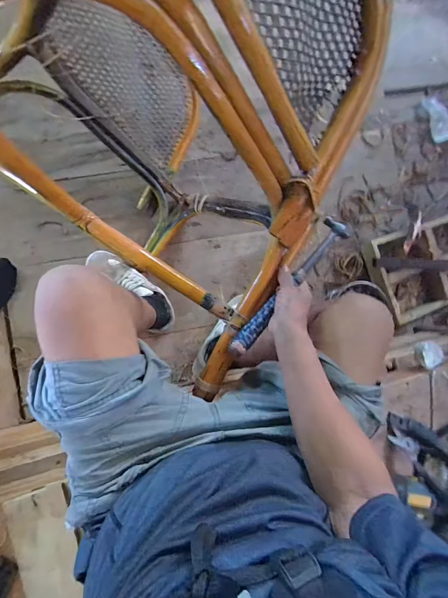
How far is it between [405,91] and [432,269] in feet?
1.927

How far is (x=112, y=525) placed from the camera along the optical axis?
0.333 m

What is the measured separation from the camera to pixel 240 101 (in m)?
0.363

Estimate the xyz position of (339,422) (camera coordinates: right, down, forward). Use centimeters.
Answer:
(14.2, 15.1, 36.8)

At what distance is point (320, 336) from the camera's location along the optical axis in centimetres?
52.0

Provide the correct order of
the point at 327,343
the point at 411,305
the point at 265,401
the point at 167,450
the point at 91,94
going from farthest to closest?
the point at 411,305, the point at 91,94, the point at 327,343, the point at 265,401, the point at 167,450

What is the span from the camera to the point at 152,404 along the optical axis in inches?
15.45

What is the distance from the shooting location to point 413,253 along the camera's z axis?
2.719 feet

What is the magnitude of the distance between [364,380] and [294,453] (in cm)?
17.8

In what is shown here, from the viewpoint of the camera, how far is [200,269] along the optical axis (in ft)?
2.828

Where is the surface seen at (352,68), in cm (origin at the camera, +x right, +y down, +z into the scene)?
(18.9, -34.0, 44.3)

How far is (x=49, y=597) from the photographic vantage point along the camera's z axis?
0.482m

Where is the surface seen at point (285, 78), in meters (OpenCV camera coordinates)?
(0.078, -0.283, 0.385)

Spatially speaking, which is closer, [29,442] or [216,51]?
[216,51]

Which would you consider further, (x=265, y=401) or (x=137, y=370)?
(x=265, y=401)

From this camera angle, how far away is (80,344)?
0.352 meters

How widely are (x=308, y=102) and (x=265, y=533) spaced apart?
54.2 cm

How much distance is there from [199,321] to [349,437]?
528 millimetres

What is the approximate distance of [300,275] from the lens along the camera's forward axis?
19.93 inches

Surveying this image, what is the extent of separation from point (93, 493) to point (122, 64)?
80.9cm

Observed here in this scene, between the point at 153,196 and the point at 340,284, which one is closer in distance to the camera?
the point at 153,196

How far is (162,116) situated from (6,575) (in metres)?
0.955

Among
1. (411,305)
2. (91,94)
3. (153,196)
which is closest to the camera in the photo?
(91,94)
